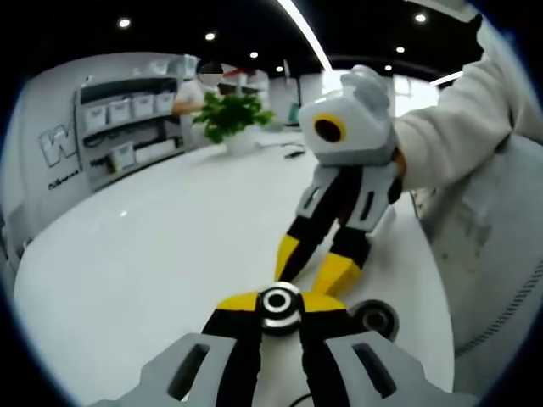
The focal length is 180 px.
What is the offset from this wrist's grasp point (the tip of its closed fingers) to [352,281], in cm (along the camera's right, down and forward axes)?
(5.4, -0.4, 0.4)

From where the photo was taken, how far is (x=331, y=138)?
135 millimetres

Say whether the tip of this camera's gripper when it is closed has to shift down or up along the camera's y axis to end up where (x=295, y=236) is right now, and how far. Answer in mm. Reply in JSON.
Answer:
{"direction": "up", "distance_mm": 34}

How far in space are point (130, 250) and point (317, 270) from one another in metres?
0.264

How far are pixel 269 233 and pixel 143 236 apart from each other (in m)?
0.209

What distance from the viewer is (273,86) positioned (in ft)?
14.210

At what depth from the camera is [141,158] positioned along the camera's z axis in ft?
5.827

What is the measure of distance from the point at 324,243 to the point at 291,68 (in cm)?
567.6

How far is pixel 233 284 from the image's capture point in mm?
158

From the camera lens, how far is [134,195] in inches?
16.99

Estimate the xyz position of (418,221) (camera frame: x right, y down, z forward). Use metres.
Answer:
(0.224, 0.021, 0.220)

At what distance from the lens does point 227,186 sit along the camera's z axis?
0.405 meters

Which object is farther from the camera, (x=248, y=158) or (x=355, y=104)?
(x=248, y=158)

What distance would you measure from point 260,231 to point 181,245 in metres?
0.111

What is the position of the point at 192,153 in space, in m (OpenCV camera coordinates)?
(-0.561, -0.361, 1.068)

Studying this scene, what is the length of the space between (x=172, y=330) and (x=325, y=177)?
0.202 meters

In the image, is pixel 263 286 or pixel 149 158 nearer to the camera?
pixel 263 286

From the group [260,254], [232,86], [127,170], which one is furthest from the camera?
[232,86]

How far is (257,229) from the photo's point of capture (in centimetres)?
24.1

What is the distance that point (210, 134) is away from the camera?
0.699 metres

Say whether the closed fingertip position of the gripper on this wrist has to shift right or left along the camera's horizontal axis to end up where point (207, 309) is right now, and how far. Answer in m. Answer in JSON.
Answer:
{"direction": "left", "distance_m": 0.064}

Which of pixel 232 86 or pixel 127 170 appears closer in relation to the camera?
pixel 127 170

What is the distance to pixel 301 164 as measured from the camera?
0.525 metres

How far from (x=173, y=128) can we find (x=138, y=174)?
83.82 inches

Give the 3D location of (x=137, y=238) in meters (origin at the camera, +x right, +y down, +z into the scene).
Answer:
(-0.229, 0.050, 0.228)

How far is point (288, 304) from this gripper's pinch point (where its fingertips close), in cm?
1.1

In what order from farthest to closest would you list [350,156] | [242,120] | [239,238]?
[242,120] → [239,238] → [350,156]
